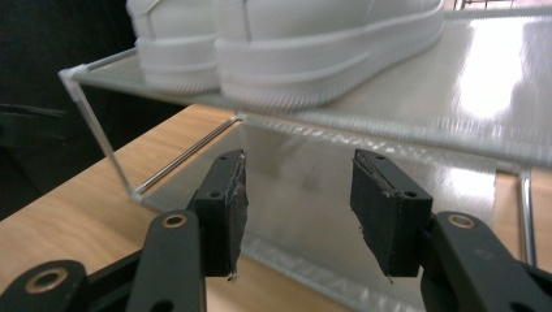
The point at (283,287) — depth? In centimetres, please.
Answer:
28
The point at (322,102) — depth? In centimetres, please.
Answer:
18
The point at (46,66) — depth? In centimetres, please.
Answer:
90
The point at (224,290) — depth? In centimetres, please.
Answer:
29
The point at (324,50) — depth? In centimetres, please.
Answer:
17
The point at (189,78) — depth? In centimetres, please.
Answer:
22
